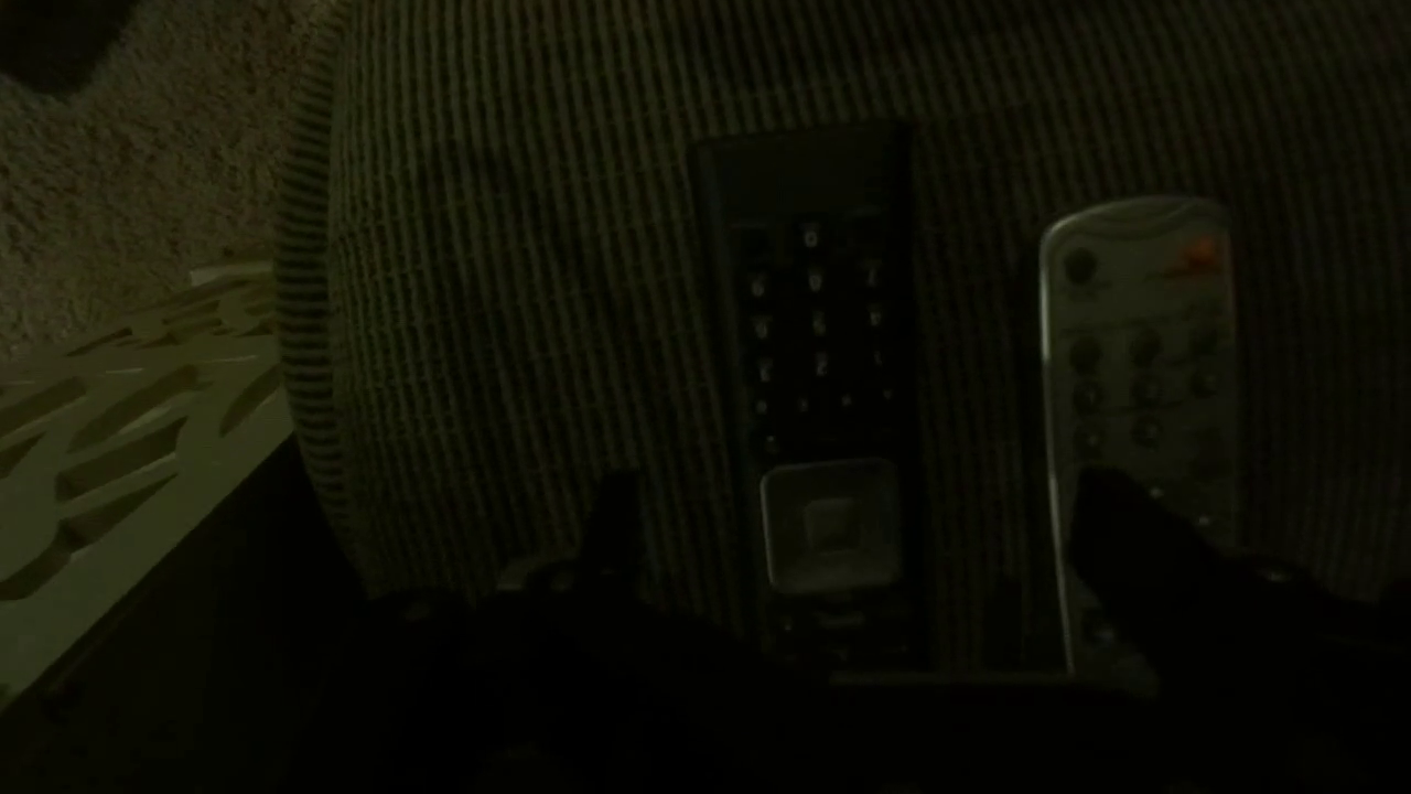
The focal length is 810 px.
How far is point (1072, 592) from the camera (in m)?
0.206
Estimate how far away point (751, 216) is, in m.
0.184
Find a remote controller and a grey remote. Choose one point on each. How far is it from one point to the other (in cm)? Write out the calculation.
Remote controller: pixel (816, 353), depth: about 19.0 cm
Grey remote: pixel (1141, 319), depth: about 19.3 cm
Difference across the image: about 7.8 cm
Depth difference = 19.3 - 19.0 = 0.3 cm
Straight-line distance = sqrt(difference across the image^2 + depth difference^2) = sqrt(7.8^2 + 0.3^2) = 7.8 cm
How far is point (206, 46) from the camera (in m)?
0.774
